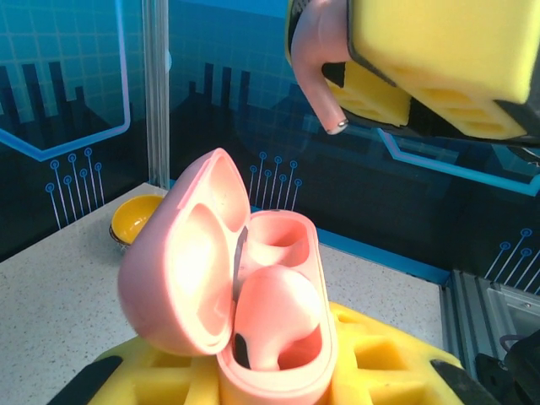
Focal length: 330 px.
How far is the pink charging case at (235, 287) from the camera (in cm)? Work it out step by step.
Physical size ≈ 3.9 cm
Endpoints: (150, 217), (333, 367)
Size in the image = √((333 − 150)² + (367 − 217)²) = 237 px
Distance from the camera = focal length × physical size / size in the image = 330 × 3.9 / 237 = 5.4 cm
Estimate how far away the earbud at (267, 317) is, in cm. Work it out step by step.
Physical size ≈ 1.4 cm
Endpoints: (235, 312), (318, 326)
Size in the image = √((318 − 235)² + (326 − 312)²) = 84 px
Distance from the camera = focal length × physical size / size in the image = 330 × 1.4 / 84 = 5.5 cm
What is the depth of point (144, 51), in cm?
69.4
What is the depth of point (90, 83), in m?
0.603
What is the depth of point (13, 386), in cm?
38.0
